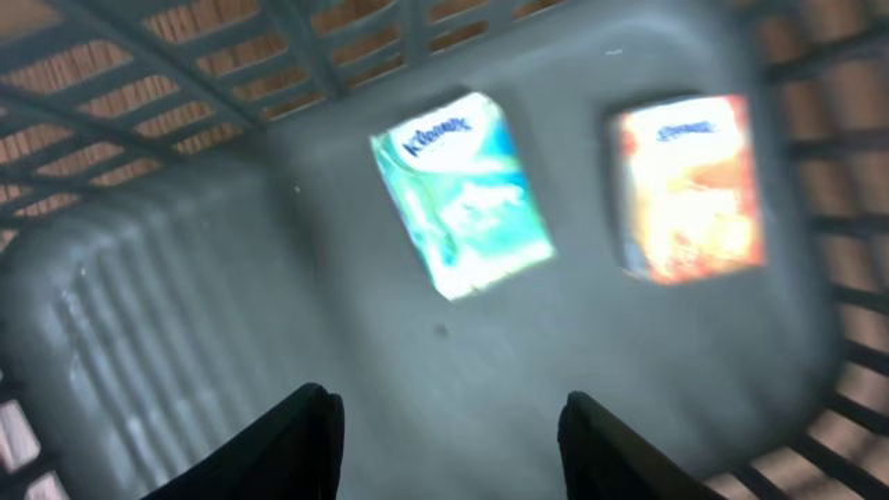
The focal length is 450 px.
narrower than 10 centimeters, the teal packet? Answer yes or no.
yes
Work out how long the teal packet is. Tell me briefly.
Roughly 7.4 centimeters.
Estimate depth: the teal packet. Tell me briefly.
It's about 18.3 centimeters away.
